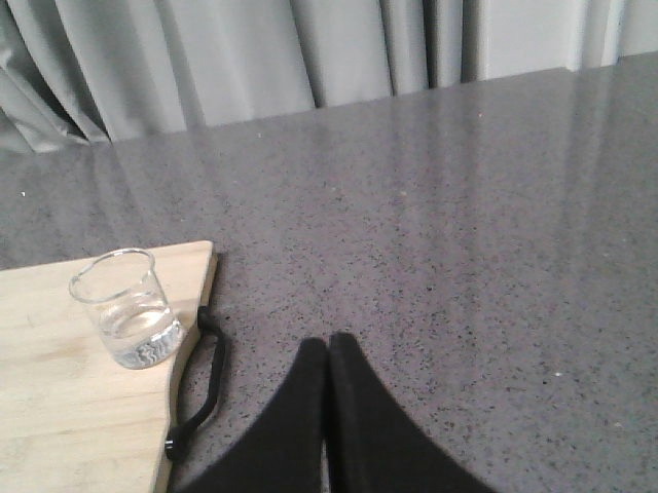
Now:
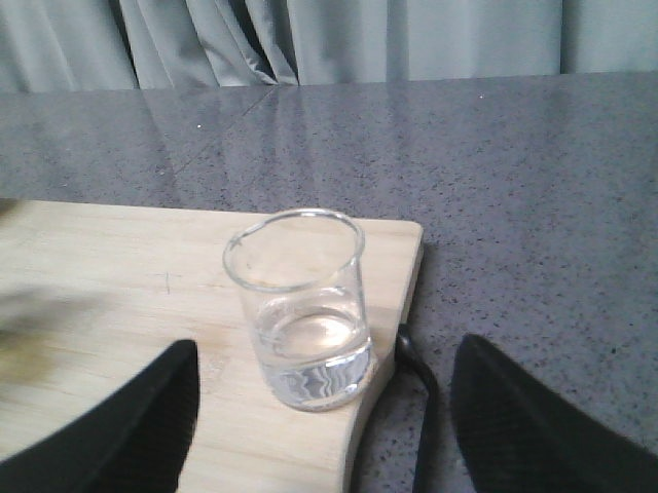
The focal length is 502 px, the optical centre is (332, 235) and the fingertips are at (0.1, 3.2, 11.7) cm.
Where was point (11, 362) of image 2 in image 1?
out of view
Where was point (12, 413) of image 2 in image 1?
out of view
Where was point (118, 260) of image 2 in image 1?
out of view
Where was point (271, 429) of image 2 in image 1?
[123, 384]
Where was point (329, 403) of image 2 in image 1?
[157, 360]
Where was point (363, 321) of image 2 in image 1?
[168, 309]
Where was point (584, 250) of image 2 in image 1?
[316, 236]
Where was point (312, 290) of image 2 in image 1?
[129, 296]
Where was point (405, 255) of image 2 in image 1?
[201, 263]
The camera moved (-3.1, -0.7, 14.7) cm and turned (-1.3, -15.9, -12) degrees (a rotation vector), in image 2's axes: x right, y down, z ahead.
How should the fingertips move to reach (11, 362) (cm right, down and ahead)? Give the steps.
Match in image 1: out of view, so can't triangulate
Depth ≈ 22.5 cm
Right of the camera ≈ -14.2 cm
Down from the camera ≈ 5.6 cm
Offset = (right, down, depth) - fingertips = (-14.2, 5.6, 22.5) - (0.1, 3.2, 11.7) = (-14.3, 2.4, 10.8) cm
Would closing now pinch that exact spot? no
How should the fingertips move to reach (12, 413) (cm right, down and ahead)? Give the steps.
Match in image 1: out of view, so can't triangulate
Depth ≈ 19.9 cm
Right of the camera = (x - centre x) · depth / focal length = (12 - 332) · 19.9 / 502 = -12.7 cm
Down from the camera = (y - centre y) · depth / focal length = (413 - 235) · 19.9 / 502 = 7.1 cm
Offset = (right, down, depth) - fingertips = (-12.7, 7.1, 19.9) - (0.1, 3.2, 11.7) = (-12.8, 3.9, 8.2) cm
Would closing now pinch that exact spot? no
